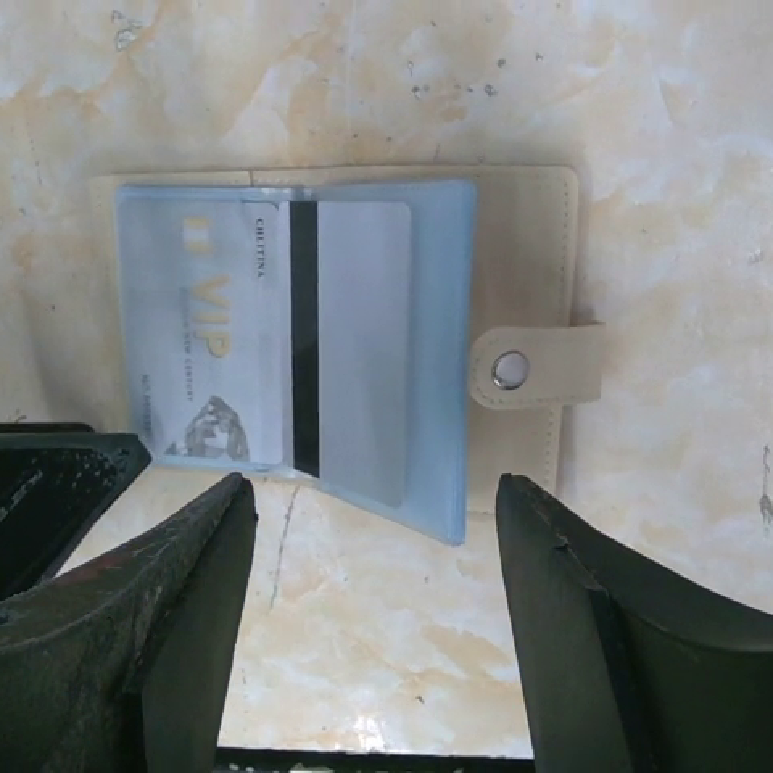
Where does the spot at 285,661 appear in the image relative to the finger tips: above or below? below
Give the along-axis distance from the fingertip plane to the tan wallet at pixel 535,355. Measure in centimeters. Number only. 4.7
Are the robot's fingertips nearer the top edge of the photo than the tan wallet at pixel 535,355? no
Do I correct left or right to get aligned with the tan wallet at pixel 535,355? right
